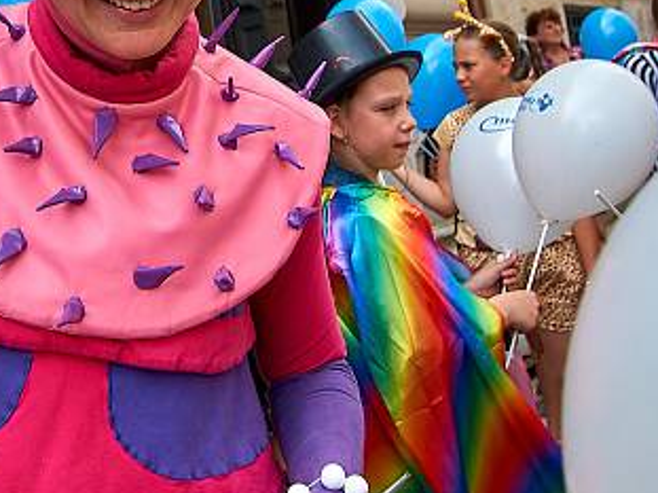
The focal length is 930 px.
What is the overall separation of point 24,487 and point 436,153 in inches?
141

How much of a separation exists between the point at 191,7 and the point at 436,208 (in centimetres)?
303

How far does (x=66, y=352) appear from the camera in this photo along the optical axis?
1.09 metres

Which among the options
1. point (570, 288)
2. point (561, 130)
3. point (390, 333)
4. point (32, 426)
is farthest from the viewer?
point (570, 288)

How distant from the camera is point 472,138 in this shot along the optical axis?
3450 millimetres

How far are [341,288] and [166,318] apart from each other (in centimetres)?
102

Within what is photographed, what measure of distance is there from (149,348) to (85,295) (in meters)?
0.10

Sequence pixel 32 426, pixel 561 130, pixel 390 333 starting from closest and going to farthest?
pixel 32 426
pixel 390 333
pixel 561 130

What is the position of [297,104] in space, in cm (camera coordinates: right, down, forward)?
(-5, -21, 137)

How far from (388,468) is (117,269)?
48.8 inches

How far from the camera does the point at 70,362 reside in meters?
1.09

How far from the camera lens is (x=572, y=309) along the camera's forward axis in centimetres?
382

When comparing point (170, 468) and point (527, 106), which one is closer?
point (170, 468)

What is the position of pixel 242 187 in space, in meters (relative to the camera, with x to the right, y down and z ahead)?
(-0.12, -0.08, 1.23)

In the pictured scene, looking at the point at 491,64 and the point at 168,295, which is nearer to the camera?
the point at 168,295

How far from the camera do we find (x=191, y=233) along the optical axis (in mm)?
1160

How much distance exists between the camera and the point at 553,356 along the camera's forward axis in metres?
3.82

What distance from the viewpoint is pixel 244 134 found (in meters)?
1.27

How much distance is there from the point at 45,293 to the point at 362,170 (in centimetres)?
141

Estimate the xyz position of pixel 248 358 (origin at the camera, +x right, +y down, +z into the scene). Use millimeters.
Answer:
(-120, 161, 1378)

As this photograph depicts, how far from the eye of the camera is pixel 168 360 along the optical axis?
1.12 m

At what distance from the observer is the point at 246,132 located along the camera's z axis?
1.27 m
